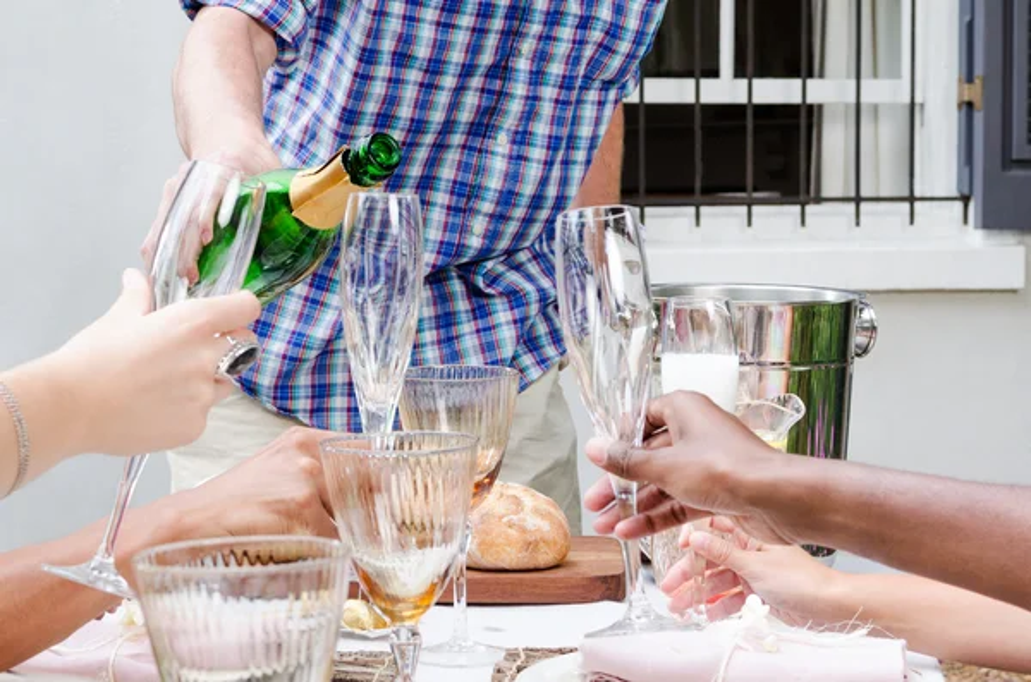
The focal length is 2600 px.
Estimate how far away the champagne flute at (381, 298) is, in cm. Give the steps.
Endpoints: (385, 192), (370, 434)
Actual size: about 14.3 cm
Size in the image = sqrt((385 - 370)^2 + (434 - 192)^2) = 242 px
Distance from the camera = focal length * actual size / size in the image = 2600 * 14.3 / 242 = 153.6 cm
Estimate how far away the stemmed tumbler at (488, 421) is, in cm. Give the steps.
Endpoints: (457, 365), (457, 666)
Actual size: about 18.1 cm
Size in the image = 666 - 365 = 301 px
Distance from the camera = focal length * actual size / size in the image = 2600 * 18.1 / 301 = 156.3 cm
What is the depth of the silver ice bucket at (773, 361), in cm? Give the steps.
Endpoints: (657, 320), (876, 320)
Actual size: about 15.8 cm
Size in the image = 876 - 657 = 219 px
Distance from the camera = focal length * actual size / size in the image = 2600 * 15.8 / 219 = 187.6 cm
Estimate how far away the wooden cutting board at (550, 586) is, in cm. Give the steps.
Endpoints: (467, 572), (623, 569)
Actual size: about 10.4 cm
Size in the image = sqrt((623 - 467)^2 + (572 - 569)^2) = 156 px
Distance from the camera = focal length * actual size / size in the image = 2600 * 10.4 / 156 = 173.3 cm
